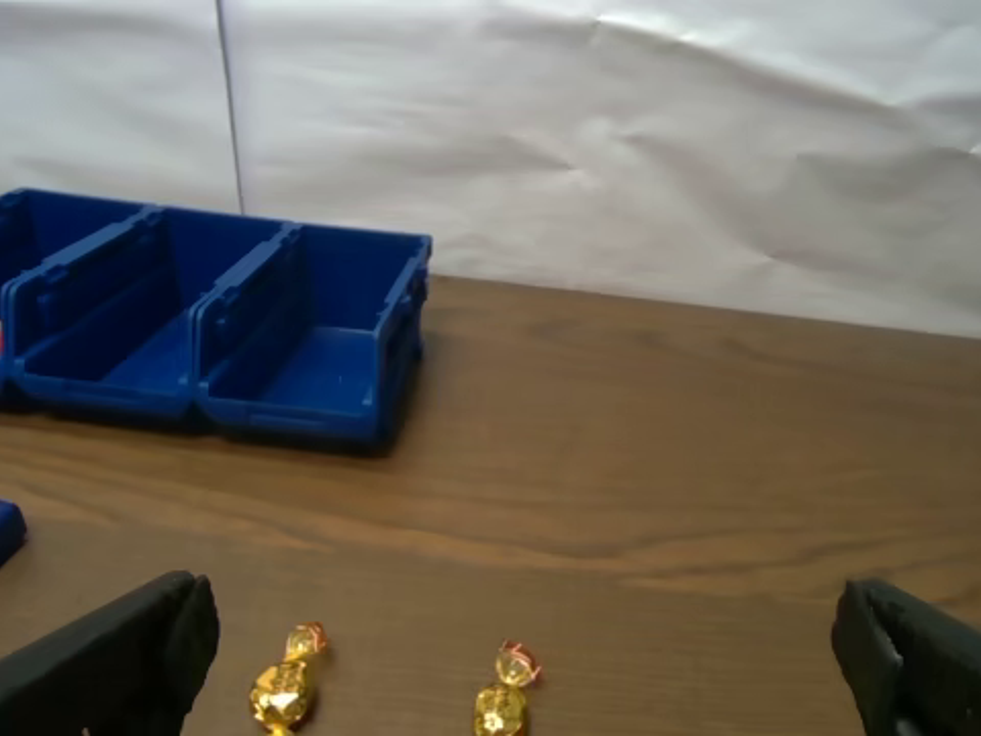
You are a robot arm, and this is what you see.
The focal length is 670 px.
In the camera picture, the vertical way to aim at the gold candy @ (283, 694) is down.
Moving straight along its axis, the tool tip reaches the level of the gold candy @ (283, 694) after 8.5cm.
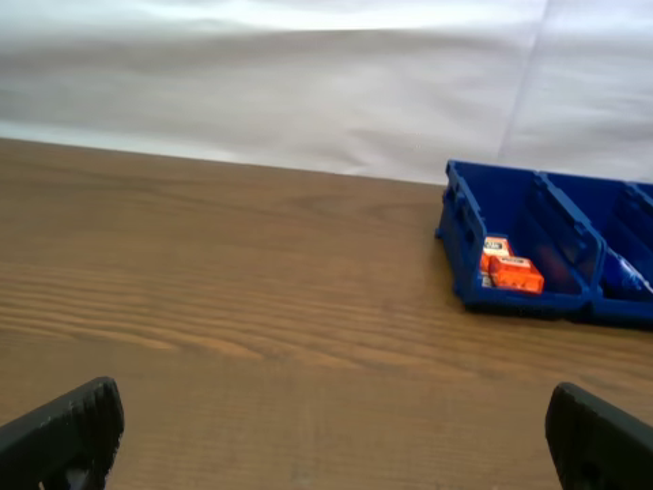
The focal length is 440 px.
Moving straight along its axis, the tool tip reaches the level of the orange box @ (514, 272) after 26.2cm.
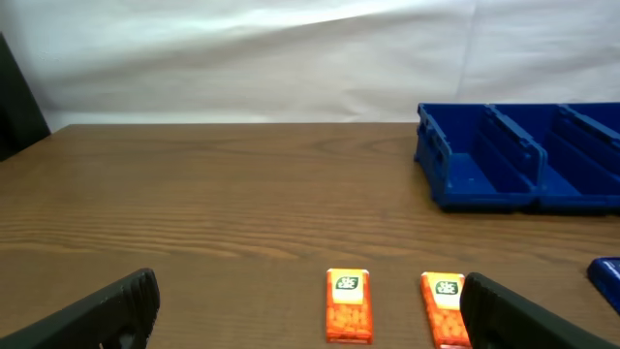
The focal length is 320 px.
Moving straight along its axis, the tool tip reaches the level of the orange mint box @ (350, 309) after 11.2cm.
